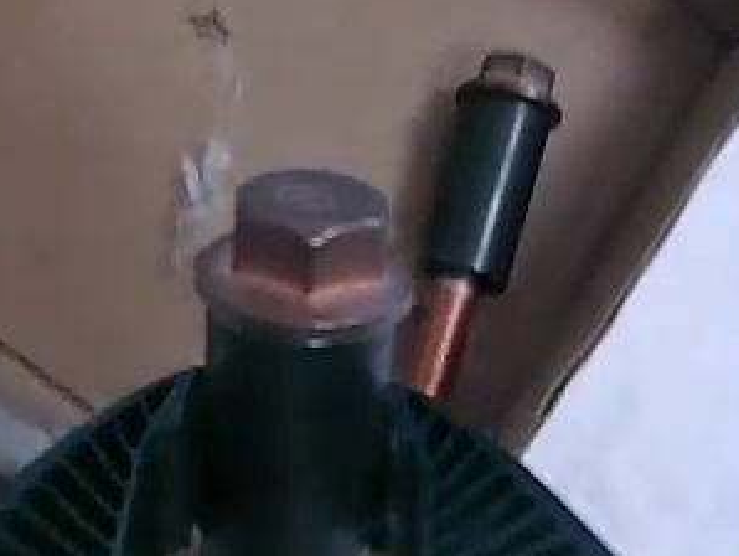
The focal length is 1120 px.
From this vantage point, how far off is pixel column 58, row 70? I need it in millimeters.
223 millimeters.

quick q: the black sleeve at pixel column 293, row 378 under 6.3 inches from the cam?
Yes.

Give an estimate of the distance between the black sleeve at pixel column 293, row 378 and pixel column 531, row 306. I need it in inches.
4.6 inches.

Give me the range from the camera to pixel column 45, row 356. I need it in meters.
0.209 meters.

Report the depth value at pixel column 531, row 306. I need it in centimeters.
21.7 centimeters.

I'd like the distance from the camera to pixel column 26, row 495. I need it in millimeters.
101 millimeters.

